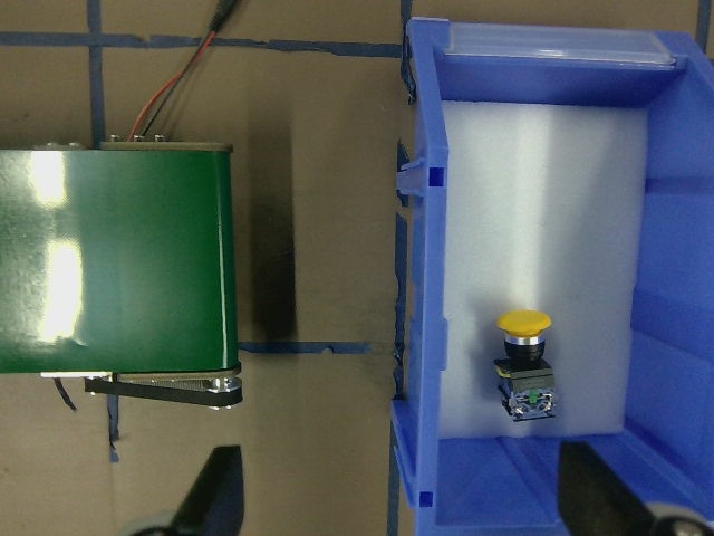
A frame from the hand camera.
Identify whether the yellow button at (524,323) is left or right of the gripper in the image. Right.
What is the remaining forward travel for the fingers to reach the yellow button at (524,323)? About 9 in.
